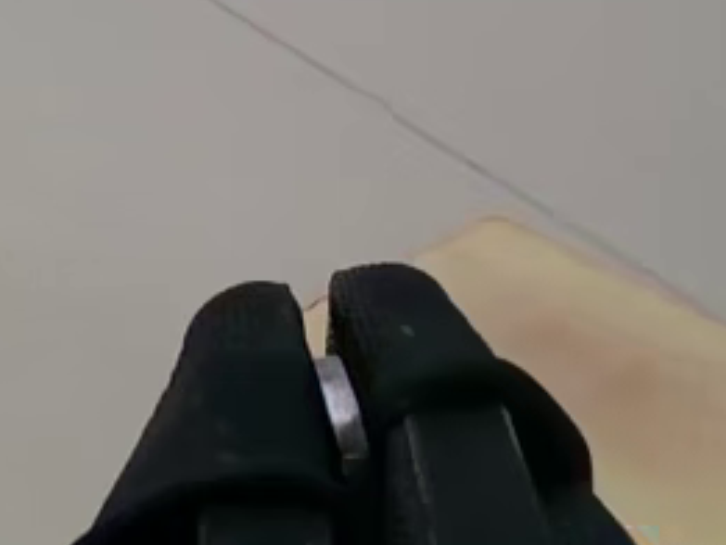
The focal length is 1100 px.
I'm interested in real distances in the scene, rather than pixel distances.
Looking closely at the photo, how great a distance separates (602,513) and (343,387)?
0.76 inches

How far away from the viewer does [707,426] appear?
0.913 feet

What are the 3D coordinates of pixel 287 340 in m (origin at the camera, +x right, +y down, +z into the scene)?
(-0.006, 0.005, 0.081)

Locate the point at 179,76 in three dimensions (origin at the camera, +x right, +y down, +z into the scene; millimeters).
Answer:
(-84, -90, 495)

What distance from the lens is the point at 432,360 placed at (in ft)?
0.25

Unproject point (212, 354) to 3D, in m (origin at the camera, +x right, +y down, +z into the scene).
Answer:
(-0.011, 0.006, 0.078)

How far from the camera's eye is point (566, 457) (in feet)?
0.25

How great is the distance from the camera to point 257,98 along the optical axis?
1.572ft

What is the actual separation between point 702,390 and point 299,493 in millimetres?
243

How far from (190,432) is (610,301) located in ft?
0.87

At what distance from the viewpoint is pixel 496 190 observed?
1.381 ft

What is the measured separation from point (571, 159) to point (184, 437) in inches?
15.64

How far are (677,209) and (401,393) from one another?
1.199 ft

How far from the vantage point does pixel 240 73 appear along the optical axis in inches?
19.92

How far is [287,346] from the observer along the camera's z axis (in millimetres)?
81

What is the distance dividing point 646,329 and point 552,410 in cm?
24.5

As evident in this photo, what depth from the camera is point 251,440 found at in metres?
0.07

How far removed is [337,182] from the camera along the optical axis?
1.359ft
